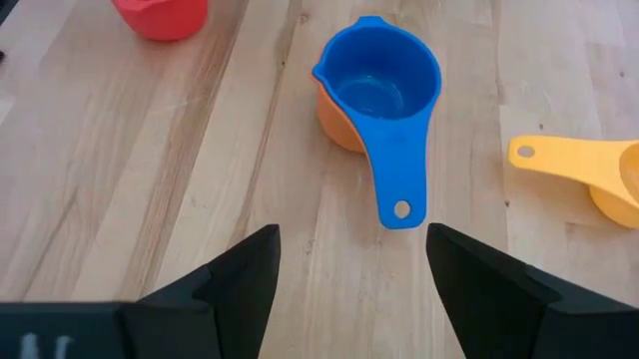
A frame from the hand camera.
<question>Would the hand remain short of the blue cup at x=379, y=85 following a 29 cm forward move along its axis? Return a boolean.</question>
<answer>False</answer>
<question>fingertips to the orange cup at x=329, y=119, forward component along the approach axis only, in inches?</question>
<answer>5 in forward.</answer>
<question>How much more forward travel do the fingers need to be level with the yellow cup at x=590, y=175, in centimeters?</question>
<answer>11 cm.</answer>
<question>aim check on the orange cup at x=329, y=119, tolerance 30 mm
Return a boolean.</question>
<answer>True</answer>
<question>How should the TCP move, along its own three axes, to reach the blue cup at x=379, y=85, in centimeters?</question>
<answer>It's 4 cm to the right, 4 cm up and 17 cm forward.</answer>
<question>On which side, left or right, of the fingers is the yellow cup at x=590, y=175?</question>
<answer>That's right.</answer>
